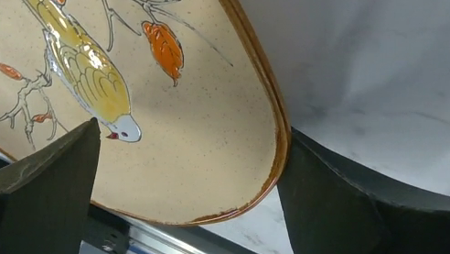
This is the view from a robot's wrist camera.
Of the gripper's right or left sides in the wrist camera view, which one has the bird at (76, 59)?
Left.

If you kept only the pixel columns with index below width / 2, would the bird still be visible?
Yes.

